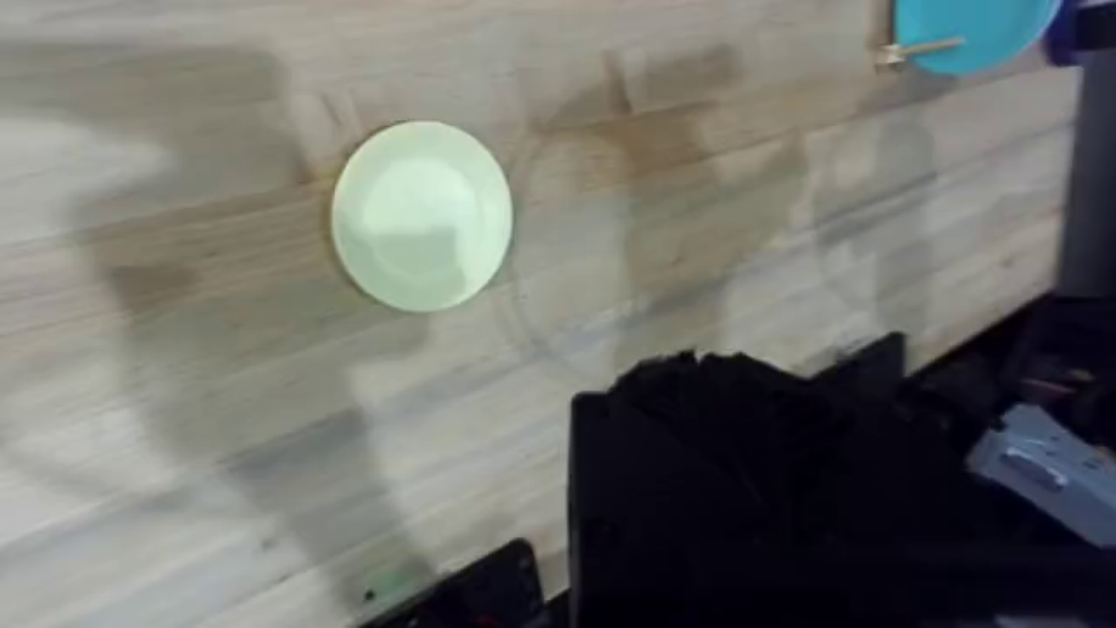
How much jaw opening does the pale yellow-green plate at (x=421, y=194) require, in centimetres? 11.2cm
